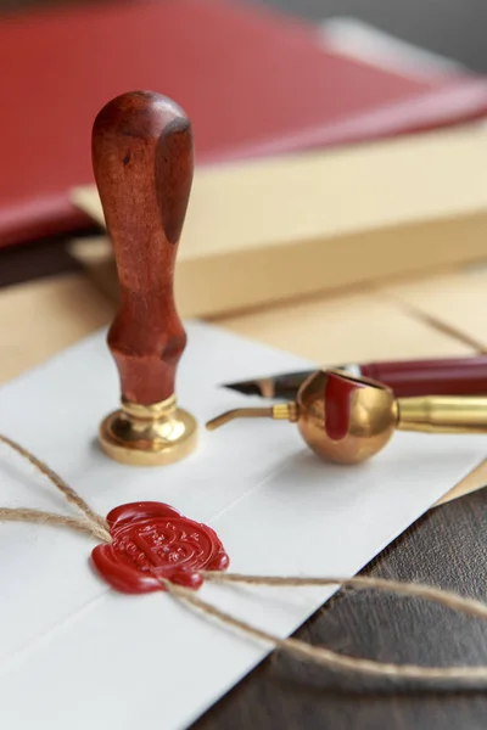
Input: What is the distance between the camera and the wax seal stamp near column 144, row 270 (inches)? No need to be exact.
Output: That's 14 in.
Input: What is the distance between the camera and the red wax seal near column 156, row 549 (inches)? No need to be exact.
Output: That's 13 in.
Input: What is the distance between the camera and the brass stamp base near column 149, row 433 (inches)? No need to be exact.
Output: That's 15 in.
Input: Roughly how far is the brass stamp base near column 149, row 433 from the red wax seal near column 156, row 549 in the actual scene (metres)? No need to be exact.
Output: That's roughly 0.05 m.
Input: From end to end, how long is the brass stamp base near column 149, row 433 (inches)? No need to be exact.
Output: close to 1 in
